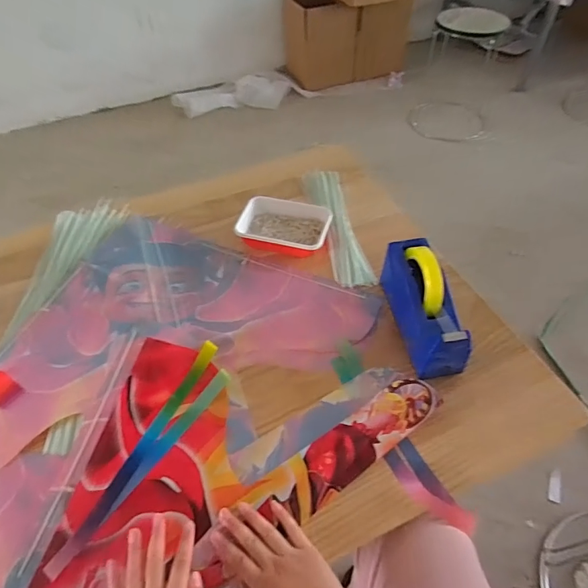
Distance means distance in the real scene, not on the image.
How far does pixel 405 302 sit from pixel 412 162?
1699 millimetres

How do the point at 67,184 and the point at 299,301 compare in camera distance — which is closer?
the point at 299,301

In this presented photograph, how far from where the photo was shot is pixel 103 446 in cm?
56.8

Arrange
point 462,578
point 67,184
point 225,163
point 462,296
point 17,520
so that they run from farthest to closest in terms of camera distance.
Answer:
point 225,163, point 67,184, point 462,296, point 17,520, point 462,578

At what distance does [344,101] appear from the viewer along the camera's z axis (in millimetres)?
2202

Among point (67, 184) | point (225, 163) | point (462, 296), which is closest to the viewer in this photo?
point (462, 296)

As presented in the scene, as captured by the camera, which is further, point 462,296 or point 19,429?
point 462,296

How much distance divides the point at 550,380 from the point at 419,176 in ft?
5.59

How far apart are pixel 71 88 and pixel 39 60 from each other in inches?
6.42

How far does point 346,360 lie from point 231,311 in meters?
0.21

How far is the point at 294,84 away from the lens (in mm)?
2177

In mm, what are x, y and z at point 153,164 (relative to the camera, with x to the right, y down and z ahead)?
(-653, -600, 1976)

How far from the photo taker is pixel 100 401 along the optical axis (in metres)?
0.60

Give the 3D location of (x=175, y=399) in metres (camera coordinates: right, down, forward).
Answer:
(-0.169, 0.150, 0.606)

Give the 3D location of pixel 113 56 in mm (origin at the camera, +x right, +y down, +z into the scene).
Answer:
(-855, -1128, 2017)

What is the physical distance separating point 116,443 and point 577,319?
1.49 metres

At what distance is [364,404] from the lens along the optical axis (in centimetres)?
60.5

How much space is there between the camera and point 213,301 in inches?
28.95

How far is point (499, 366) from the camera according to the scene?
24.76 inches

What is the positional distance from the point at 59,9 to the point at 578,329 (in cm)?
238.6

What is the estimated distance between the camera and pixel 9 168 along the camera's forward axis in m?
1.90

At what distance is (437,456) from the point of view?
0.56m
